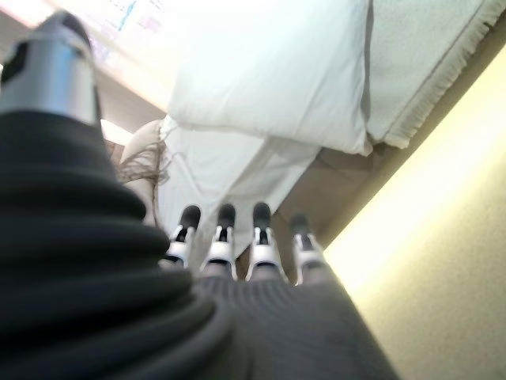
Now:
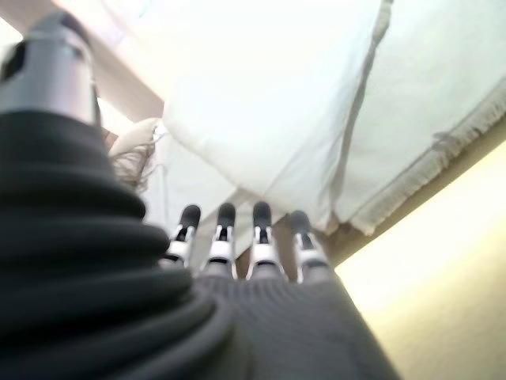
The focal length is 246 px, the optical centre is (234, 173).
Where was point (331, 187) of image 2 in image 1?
[361, 107]
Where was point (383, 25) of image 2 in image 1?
out of view
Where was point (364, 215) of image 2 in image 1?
[397, 130]
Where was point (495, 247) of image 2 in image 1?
out of view
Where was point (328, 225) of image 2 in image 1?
[365, 145]
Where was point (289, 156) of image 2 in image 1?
[314, 90]
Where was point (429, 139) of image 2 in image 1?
[445, 42]
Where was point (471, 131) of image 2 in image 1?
[482, 26]
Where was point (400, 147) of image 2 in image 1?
[419, 56]
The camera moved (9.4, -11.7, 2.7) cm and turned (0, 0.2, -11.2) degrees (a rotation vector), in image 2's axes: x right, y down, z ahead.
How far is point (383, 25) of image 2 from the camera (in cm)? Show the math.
In image 1: out of view, so can't triangulate
Depth by eye ~ 58.1 cm
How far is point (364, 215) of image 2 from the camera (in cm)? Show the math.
In image 1: (397, 130)
Lens distortion: small
Corrected for the turn = (397, 130) rotated by (0, -0.2, 11.2) degrees = (401, 162)
Shift in y = 162 - 215 = -53 px
Pixels from centre = 162 - 173 = -11 px
Depth = (focal length * move down - pixels from centre * move ahead) / shift = (246 * (-11.7) - (-11) * 2.7) / (-53) = (-2878.2 - (-29.7)) / (-53) = -2848.5 / (-53) = 53.7 cm
